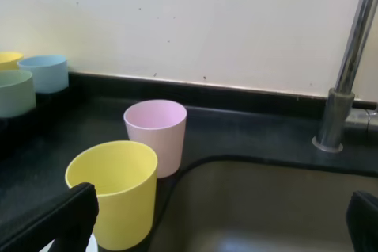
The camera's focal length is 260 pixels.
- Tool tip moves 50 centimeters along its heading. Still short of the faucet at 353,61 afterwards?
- No.
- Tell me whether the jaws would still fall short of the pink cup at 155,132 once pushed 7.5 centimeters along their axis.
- Yes.
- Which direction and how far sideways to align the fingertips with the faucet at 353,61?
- Right 17.1 centimeters.
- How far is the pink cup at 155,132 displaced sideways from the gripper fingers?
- Left 8.2 centimeters.
